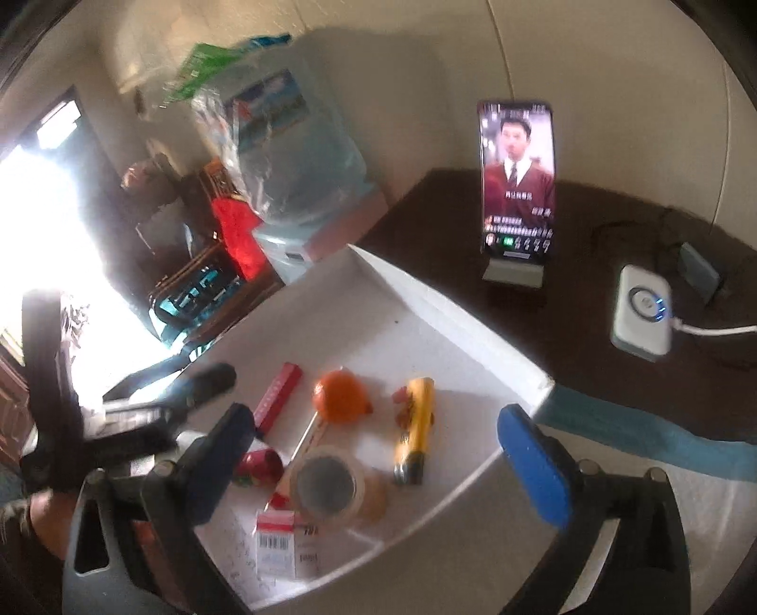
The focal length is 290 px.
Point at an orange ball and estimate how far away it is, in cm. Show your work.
Position in the image: (340, 398)
Edges: (327, 373), (351, 421)
Size in the image = √((351 − 327)² + (421 − 373)²) = 54 px
Actual size ≈ 4.0 cm
Distance from the camera = focal length × actual size / size in the image = 290 × 4.0 / 54 = 21.5 cm
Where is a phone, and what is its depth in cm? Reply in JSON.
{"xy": [516, 133], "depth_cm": 20.6}
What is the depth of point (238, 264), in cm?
115.1
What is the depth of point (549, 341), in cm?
20.8
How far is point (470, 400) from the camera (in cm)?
20.2
